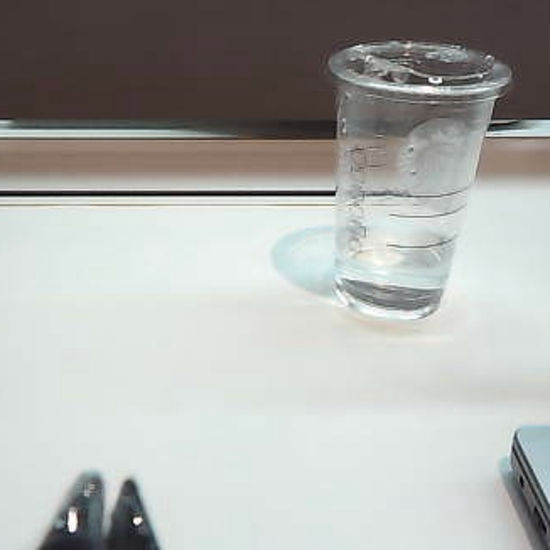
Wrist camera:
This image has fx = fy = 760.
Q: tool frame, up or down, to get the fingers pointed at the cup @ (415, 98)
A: Down.
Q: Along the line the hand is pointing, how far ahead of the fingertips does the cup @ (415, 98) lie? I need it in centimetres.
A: Approximately 31.2cm.
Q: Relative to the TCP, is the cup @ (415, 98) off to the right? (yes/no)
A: Yes.
